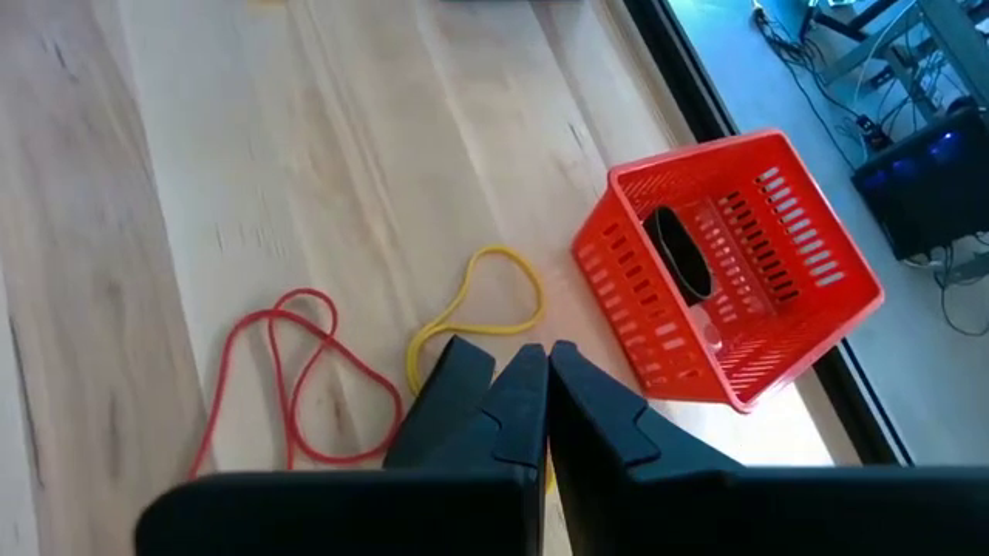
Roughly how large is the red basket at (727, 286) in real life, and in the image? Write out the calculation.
Physical span ≈ 11.4 cm
Edges: (644, 157), (790, 381)
Span in pixels = √((790 - 644)² + (381 - 157)²) = 267 px
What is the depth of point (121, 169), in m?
0.180
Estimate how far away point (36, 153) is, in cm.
17.0
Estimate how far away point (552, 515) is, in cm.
20.3
